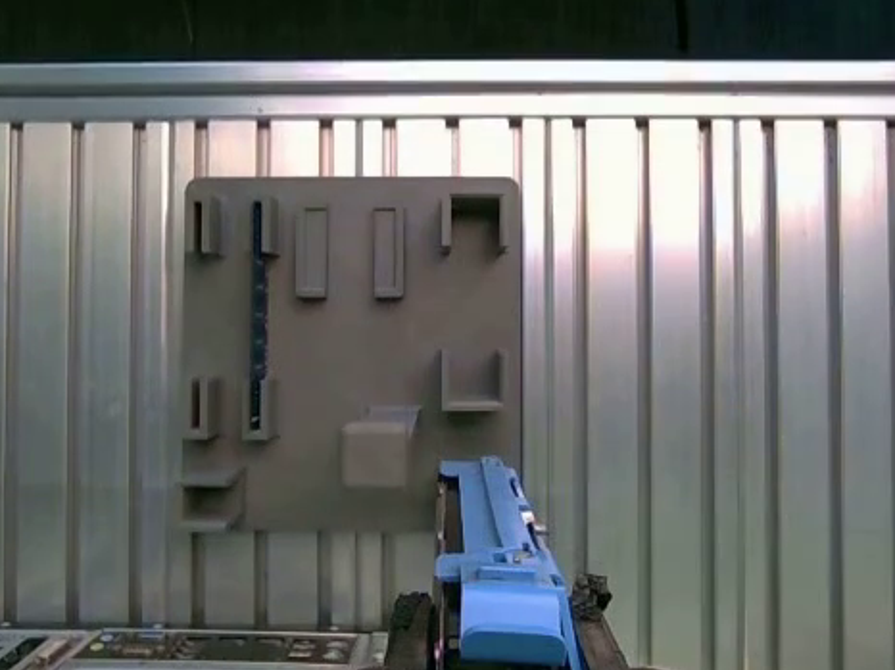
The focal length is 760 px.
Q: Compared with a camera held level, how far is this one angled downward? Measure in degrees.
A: 89 degrees
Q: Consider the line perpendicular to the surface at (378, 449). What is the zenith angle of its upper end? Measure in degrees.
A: 1 degree
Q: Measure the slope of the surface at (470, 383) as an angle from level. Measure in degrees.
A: 10 degrees
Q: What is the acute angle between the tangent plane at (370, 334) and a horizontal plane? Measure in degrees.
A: 2 degrees
